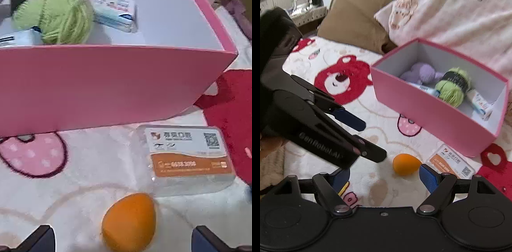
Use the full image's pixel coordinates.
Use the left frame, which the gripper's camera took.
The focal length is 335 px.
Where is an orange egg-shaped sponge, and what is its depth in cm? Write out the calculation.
Location: (129, 222)
Edges: (101, 224), (156, 224)
Size in the image = 156 - 101 = 55 px
True size ≈ 4.1 cm
Depth = focal length · true size / size in the image = 335 · 4.1 / 55 = 25.0 cm
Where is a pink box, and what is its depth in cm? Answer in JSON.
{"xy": [46, 101], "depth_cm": 23.9}
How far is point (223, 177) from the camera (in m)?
0.29
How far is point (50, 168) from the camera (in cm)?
26.5
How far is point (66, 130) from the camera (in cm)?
29.1
